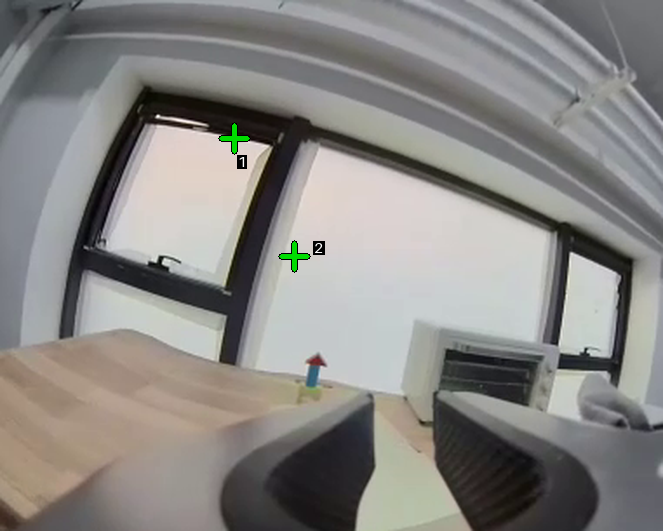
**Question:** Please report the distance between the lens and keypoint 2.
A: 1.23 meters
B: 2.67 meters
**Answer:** A

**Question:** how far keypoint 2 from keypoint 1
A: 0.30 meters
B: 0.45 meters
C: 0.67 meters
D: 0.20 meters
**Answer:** C

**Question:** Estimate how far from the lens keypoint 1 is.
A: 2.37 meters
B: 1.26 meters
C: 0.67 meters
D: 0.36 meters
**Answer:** B

